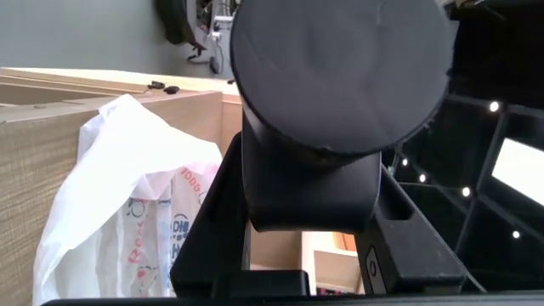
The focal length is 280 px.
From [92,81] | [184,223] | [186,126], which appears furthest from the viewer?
[92,81]

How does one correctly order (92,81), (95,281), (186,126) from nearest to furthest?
(95,281) < (186,126) < (92,81)

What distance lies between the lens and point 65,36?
1.086 meters

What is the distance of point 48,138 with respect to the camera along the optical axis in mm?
216

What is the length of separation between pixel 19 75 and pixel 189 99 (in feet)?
1.958

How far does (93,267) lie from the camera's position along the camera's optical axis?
28.0cm

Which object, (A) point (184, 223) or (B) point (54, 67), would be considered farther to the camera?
(B) point (54, 67)

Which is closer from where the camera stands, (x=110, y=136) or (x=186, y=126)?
(x=110, y=136)

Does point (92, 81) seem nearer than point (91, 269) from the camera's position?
No

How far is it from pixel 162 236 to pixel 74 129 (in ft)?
0.662

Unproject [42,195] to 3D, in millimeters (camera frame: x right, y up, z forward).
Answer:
(-180, -34, 217)

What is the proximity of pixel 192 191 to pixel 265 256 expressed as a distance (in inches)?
17.43

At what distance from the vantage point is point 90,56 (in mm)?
1234

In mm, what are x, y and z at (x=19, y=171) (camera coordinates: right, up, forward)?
(-179, -14, 196)

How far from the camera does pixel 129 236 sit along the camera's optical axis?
1.113ft

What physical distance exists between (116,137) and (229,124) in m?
0.469

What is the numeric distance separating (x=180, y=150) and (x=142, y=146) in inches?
1.38

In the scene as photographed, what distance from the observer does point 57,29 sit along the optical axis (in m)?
1.045

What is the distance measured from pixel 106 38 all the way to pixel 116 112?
52.09 inches

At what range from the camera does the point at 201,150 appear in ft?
0.965

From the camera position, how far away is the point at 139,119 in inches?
10.70

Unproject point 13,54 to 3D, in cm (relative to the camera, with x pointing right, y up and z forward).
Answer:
(-83.9, 31.4, 89.9)

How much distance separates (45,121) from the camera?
21.2 centimetres
